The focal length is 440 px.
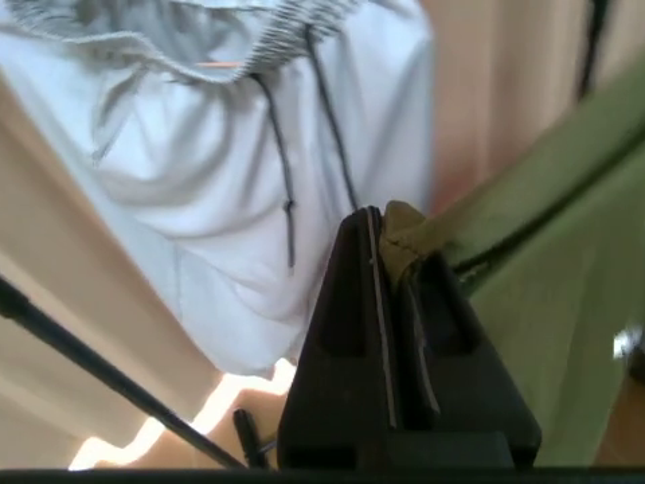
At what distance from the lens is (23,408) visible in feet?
2.693

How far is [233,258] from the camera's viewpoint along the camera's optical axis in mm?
518

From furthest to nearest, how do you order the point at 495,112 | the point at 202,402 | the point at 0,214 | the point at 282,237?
the point at 202,402 > the point at 495,112 > the point at 0,214 > the point at 282,237

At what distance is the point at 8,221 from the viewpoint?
23.33 inches

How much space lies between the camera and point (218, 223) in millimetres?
448

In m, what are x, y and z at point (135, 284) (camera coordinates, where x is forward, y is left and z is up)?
(0.755, 0.316, -0.071)

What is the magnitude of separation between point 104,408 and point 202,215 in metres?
0.673

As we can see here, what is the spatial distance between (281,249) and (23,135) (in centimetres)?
35.7

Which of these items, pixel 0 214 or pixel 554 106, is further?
pixel 554 106

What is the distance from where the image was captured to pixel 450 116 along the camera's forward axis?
2.537ft

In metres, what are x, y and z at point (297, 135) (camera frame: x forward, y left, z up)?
(0.362, 0.020, 0.088)

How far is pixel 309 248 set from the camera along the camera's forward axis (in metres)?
0.448

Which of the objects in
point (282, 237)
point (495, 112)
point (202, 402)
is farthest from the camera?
point (202, 402)

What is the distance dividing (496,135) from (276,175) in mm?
614

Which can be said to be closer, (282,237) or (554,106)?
(282,237)

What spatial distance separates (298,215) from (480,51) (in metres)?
0.502

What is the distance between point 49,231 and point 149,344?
0.313 meters

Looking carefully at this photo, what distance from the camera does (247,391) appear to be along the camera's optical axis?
3.543 feet

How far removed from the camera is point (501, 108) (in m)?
0.799

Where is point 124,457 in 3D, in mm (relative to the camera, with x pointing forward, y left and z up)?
(1038, 462, -504)

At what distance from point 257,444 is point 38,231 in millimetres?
660

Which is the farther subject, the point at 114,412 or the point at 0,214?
the point at 114,412

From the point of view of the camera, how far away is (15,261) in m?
0.633
